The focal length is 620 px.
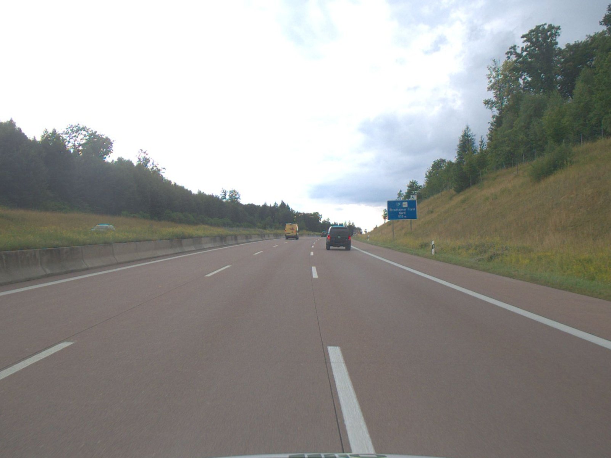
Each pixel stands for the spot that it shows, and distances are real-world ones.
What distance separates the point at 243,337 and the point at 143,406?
336 cm

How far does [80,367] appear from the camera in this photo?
21.9ft

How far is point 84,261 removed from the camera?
2193 cm

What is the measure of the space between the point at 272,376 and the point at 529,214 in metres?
38.7

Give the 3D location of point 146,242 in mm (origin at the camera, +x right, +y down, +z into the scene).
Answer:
(-7905, 659, 30654)

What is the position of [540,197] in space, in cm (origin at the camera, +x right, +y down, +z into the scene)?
(1777, -231, 4668)

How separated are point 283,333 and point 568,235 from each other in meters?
26.0

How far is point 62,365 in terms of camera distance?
268 inches

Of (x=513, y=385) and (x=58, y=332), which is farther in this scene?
(x=58, y=332)

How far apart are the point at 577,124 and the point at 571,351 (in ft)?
227

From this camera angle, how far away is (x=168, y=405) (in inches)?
209

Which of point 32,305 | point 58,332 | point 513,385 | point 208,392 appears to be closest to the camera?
point 208,392

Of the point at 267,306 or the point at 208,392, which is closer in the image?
the point at 208,392

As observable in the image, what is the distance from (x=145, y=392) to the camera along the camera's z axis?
224 inches

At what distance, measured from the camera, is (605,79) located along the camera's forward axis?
4500cm

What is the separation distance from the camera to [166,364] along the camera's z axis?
274 inches

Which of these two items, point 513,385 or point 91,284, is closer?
point 513,385

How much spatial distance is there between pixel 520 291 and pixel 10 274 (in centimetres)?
1343

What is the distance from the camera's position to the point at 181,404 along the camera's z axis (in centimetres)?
542

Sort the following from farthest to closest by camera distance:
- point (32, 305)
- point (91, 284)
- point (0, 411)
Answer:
1. point (91, 284)
2. point (32, 305)
3. point (0, 411)

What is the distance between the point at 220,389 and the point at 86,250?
18.0 metres

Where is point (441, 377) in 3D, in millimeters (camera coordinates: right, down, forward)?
(1426, 1482, 6465)

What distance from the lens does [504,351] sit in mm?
8033
